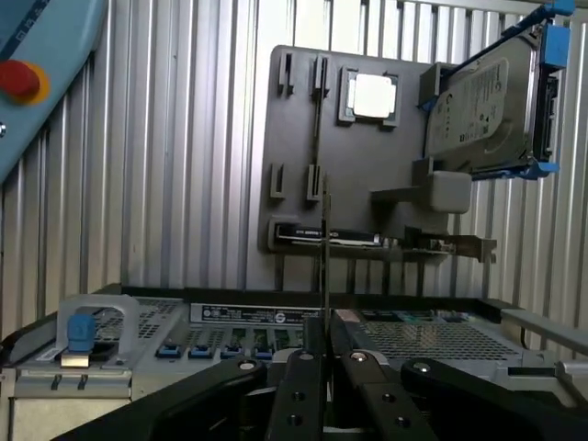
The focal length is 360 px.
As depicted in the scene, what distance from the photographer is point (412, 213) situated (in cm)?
39.3

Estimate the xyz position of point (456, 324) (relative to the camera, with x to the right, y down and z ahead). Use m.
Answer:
(0.156, 0.096, 0.345)

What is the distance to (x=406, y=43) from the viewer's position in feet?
1.297

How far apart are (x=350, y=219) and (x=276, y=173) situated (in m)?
0.092

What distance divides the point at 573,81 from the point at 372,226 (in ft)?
0.991

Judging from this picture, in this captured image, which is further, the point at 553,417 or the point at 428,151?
the point at 428,151

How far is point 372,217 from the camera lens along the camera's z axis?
15.27 inches

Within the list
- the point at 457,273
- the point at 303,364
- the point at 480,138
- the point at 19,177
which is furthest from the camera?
the point at 457,273

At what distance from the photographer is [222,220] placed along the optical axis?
377 millimetres

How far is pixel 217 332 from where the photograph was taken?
0.333 meters

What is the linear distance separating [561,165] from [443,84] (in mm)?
193

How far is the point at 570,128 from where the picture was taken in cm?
42.3

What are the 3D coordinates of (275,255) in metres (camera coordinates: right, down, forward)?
(-0.019, 0.033, 0.384)

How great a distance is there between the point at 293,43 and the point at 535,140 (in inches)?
9.98

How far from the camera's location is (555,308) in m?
0.425

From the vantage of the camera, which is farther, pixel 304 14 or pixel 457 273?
pixel 457 273

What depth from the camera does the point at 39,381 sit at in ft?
0.668
